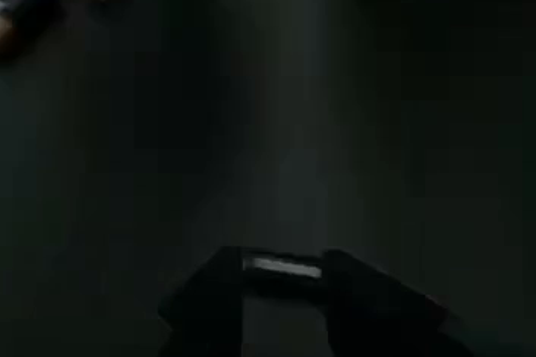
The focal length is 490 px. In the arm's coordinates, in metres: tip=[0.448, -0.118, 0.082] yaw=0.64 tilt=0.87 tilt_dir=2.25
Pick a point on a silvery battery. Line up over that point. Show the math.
Silvery battery: at (284, 268)
Going straight down, the gripper lands at: (274, 341)
Gap right in the picture ≈ 0.005 m
Gap up in the picture ≈ 0.026 m
Picture right, in the arm's axes = (cos(yaw), sin(yaw)) = (cos(0.64), sin(0.64)) = (0.802, 0.597)
Picture up, in the arm's axes = (-sin(yaw), cos(yaw)) = (-0.597, 0.802)
Move = gap right · picture right + gap up · picture up = 0.005 · (0.802, 0.597) + 0.026 · (-0.597, 0.802) = (-0.012, 0.024) m
Target = tip + move = (0.448, -0.118) + (-0.012, 0.024) = (0.436, -0.094) m
Length of the move = √((-0.012)² + 0.024²) = 0.027 m
Lined up before moving (within 0.02 m)? 0.027 ≥ 0.02, so no
